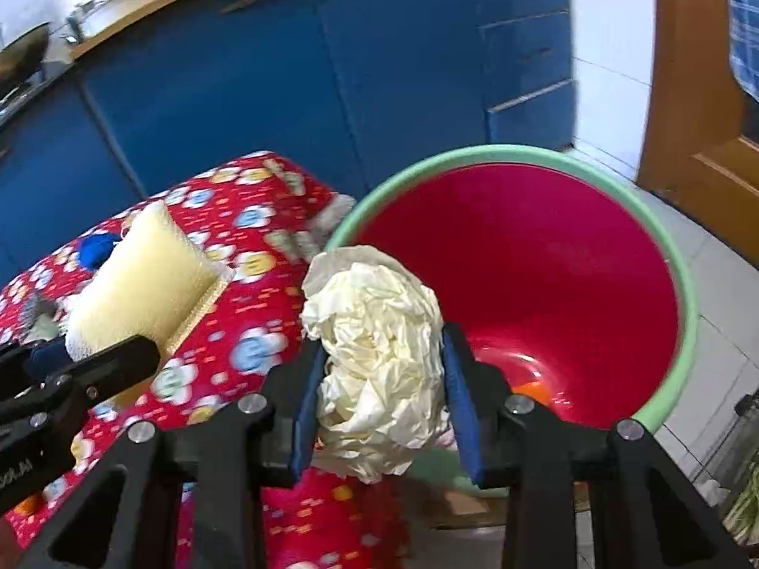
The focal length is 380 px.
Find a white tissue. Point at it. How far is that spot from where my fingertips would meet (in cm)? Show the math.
Where the fingertips would meet: at (385, 341), depth ≈ 12.9 cm
White tissue: at (376, 322), depth ≈ 10.6 cm
Forward = object depth - fingertip depth = 10.6 - 12.9 = -2.3 cm
Right of the fingertips ≈ -0.3 cm
Down from the fingertips ≈ -1.2 cm
Total distance = sqrt(forward^2 + right^2 + down^2) = sqrt((-2.3)^2 + (-0.3)^2 + (-1.2)^2) = 2.6 cm
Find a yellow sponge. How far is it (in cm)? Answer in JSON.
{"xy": [156, 286], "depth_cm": 14.0}
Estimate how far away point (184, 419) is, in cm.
20.9
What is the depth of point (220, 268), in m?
0.15
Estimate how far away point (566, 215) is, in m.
0.28
